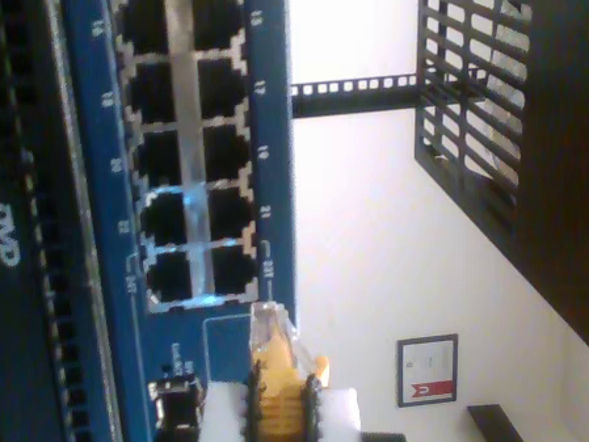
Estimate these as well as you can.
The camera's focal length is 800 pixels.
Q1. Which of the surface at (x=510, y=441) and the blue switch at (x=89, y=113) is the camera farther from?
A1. surface at (x=510, y=441)

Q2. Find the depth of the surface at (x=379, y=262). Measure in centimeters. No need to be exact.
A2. 456

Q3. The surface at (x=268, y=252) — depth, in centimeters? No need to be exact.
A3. 18

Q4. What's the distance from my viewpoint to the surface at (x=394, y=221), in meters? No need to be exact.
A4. 4.41

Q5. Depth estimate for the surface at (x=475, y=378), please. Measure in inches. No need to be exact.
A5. 202

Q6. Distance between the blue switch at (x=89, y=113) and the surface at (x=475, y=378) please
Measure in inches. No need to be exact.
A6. 205

